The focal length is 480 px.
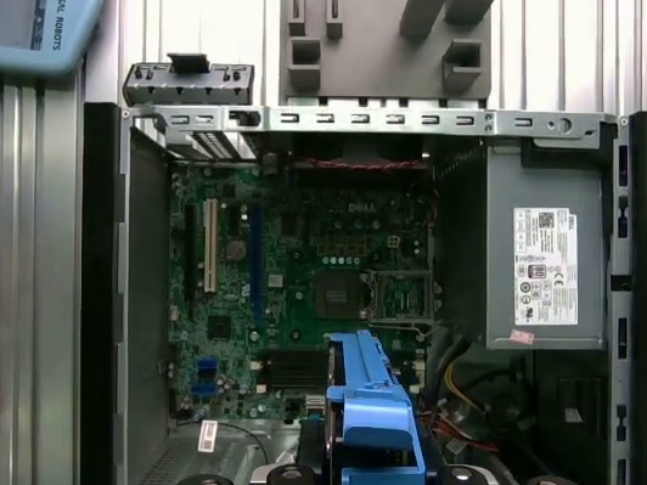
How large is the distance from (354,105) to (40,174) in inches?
12.38

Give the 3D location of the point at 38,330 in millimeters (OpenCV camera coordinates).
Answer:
(-279, 86, 470)

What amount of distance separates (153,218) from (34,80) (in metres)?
0.214

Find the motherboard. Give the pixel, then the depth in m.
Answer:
[311, 276], 0.454 m

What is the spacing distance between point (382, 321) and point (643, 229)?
0.223 m

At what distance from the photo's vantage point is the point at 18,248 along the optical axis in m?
0.473

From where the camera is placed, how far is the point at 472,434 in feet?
1.439

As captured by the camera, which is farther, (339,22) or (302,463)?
(339,22)

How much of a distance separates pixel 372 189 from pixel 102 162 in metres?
0.240

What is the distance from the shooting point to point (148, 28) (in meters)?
0.480

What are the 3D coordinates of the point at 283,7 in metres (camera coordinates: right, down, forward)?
(-0.039, -0.230, 0.477)

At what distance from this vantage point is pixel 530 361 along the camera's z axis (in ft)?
1.510

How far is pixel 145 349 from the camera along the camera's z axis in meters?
0.390

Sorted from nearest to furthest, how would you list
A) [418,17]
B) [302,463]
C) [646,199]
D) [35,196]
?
[302,463]
[646,199]
[418,17]
[35,196]

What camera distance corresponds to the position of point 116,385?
300mm

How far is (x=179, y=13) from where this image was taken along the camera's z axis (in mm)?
481

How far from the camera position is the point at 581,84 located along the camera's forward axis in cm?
47.9

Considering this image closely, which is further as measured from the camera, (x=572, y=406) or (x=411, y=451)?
(x=572, y=406)
